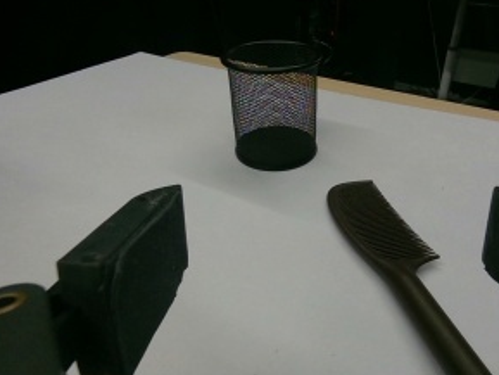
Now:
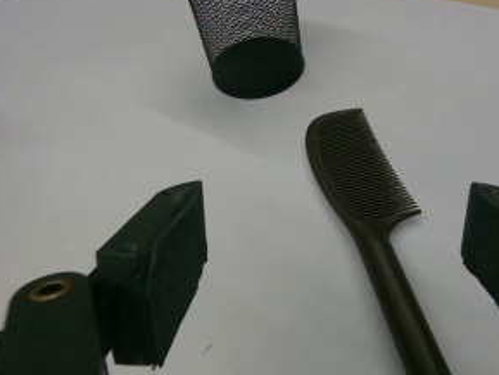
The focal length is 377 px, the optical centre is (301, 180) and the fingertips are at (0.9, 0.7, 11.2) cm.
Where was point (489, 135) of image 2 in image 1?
[483, 203]
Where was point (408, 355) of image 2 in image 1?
[451, 366]
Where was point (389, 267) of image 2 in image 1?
[421, 296]
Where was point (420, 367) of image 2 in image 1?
out of view
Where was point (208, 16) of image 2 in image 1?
[243, 99]
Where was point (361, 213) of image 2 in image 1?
[387, 256]
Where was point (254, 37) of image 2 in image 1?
[276, 124]
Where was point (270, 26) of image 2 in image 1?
[292, 115]
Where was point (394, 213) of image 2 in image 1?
[417, 257]
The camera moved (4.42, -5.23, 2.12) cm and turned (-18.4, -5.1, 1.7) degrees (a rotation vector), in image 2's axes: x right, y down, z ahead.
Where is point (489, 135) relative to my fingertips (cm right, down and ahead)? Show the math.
In image 1: (483, 203)
Lens distortion: small
Without the rotation = (483, 203) rotated by (18.4, 5.1, -1.7) degrees = (533, 71)
Shift in y = 71 - 135 = -64 px
Pixels from centre = 71 - 180 = -109 px
Depth = (focal length × move down - pixels from centre × move ahead) / shift = (377 × (-5.23) - (-109) × 2.12) / (-64) = (-1971.71 - (-231.08)) / (-64) = -1740.63 / (-64) = 27.2 cm
Right of the camera = (x - centre x) × depth / focal length = (489 - 301) × 27.2 / 377 = 13.6 cm
Down from the camera = (y - centre y) × depth / focal length = (135 - 180) × 27.2 / 377 = -3.2 cm
Offset = (right, down, depth) - fingertips = (13.6, -3.2, 27.2) - (0.9, 0.7, 11.2) = (12.7, -3.9, 16.0) cm
Between the fingers? no
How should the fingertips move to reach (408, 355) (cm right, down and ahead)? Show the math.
In image 1: (451, 366)
Lens distortion: small
Without the rotation = (451, 366) rotated by (18.4, 5.1, -1.7) degrees = (478, 232)
Shift in y = 232 - 355 = -123 px
Pixels from centre = 232 - 180 = 52 px
Depth = (focal length × move down - pixels from centre × move ahead) / shift = (377 × (-5.23) - 52 × 2.12) / (-123) = (-1971.71 - 110.24) / (-123) = -2081.95 / (-123) = 16.9 cm
Right of the camera = (x - centre x) × depth / focal length = (408 - 301) × 16.9 / 377 = 4.8 cm
Down from the camera = (y - centre y) × depth / focal length = (355 - 180) × 16.9 / 377 = 7.8 cm
Offset = (right, down, depth) - fingertips = (4.8, 7.8, 16.9) - (0.9, 0.7, 11.2) = (3.9, 7.1, 5.7) cm
Between the fingers? no
